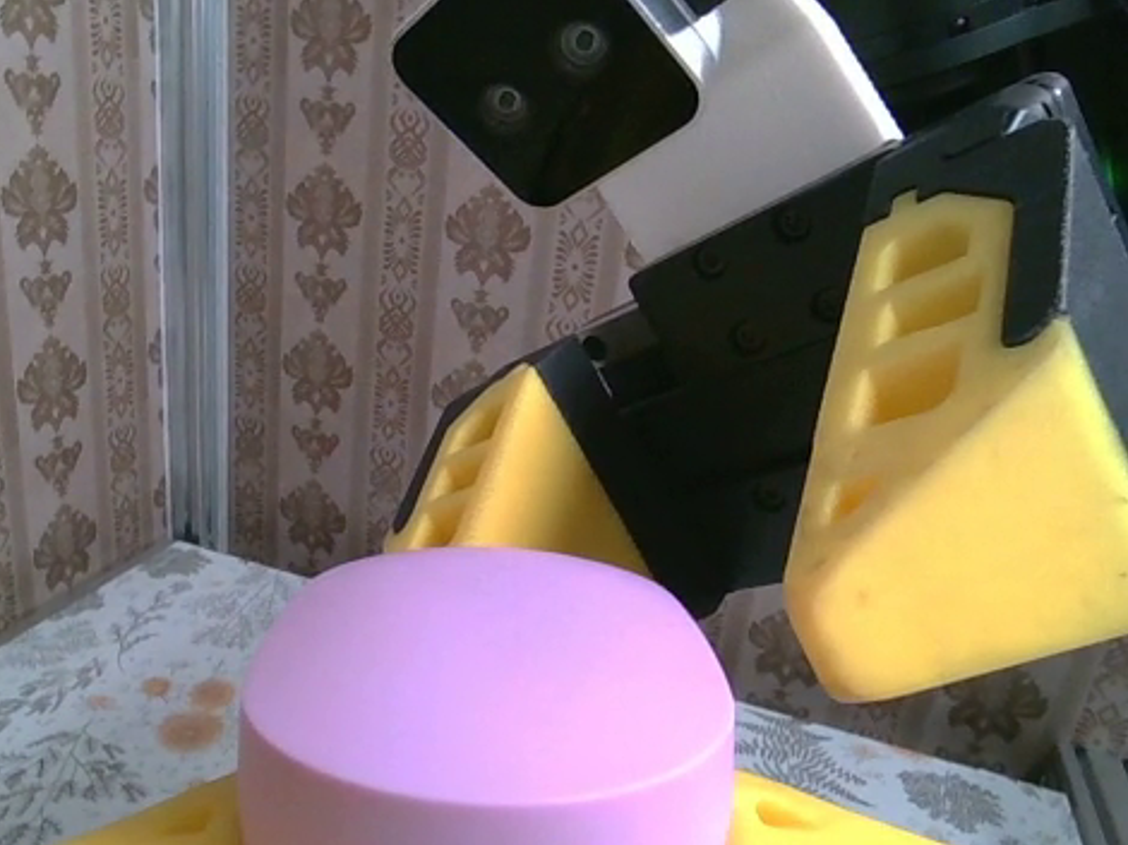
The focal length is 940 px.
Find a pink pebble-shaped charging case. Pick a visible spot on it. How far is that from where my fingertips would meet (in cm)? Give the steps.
Where the fingertips would meet: at (482, 819), depth ≈ 9.4 cm
Pink pebble-shaped charging case: at (486, 769), depth ≈ 6.2 cm
Forward = object depth - fingertip depth = 6.2 - 9.4 = -3.2 cm
Right of the fingertips ≈ 0.0 cm
Down from the fingertips ≈ -1.5 cm
Total distance = √(forward² + right² + down²) = √((-3.2)² + 0.0² + (-1.5)²) = 3.5 cm
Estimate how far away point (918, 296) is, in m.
0.109
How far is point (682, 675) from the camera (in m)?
0.073
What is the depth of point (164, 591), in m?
0.744
